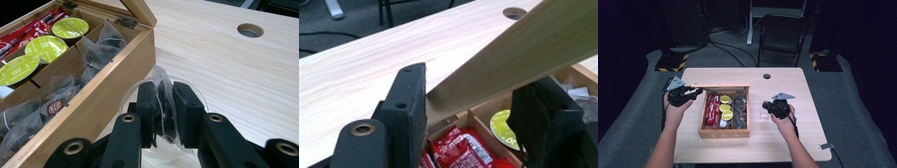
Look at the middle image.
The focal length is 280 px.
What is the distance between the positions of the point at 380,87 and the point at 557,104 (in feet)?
1.088

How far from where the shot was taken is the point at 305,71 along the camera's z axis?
405 millimetres

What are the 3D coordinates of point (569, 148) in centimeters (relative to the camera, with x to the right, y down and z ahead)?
(3.4, 1.8, 7.8)

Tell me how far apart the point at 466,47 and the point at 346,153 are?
0.404m

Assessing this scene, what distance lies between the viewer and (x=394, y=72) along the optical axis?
406 mm

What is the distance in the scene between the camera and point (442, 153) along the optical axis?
0.231 metres

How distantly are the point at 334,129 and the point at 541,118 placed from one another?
30.4 cm

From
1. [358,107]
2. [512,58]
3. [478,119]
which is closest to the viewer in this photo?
[512,58]

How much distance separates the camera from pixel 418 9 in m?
1.733

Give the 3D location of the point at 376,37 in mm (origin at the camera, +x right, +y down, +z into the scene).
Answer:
(-123, -81, 469)

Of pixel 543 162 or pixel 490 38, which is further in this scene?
pixel 490 38

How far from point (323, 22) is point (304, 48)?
10.49 inches

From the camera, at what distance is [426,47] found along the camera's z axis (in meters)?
0.453

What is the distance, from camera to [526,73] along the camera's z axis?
0.064 metres

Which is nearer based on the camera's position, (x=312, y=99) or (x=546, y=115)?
(x=546, y=115)

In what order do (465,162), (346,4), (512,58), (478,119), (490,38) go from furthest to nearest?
1. (346,4)
2. (490,38)
3. (478,119)
4. (465,162)
5. (512,58)

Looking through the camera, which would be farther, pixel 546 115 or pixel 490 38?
pixel 490 38

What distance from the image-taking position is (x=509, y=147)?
0.230 metres

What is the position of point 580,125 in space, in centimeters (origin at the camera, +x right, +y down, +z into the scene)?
(3.6, 1.1, 7.6)

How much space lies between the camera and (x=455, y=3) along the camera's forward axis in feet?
5.866

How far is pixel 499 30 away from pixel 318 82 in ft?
1.017

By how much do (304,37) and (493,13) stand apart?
4.339 ft

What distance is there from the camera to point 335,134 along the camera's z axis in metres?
0.328
